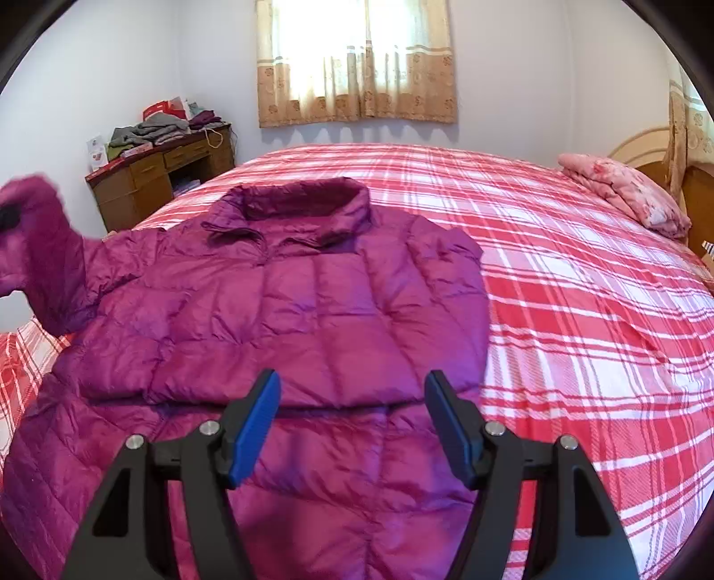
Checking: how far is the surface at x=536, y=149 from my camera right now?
49.8 inches
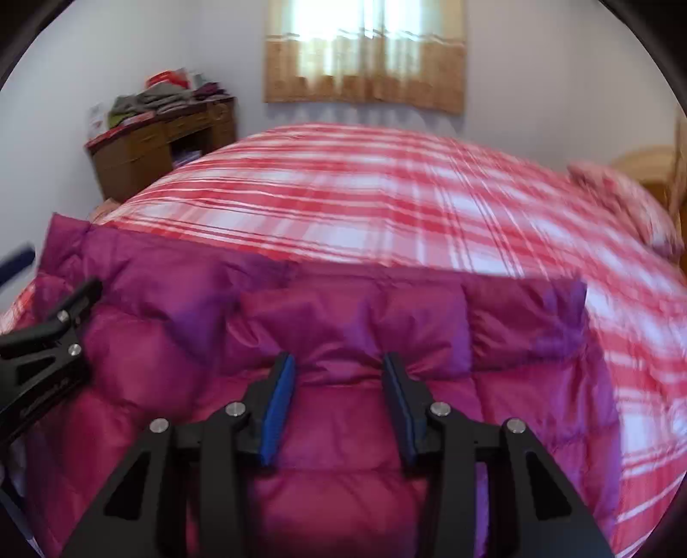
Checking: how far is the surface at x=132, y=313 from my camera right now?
4.5 inches
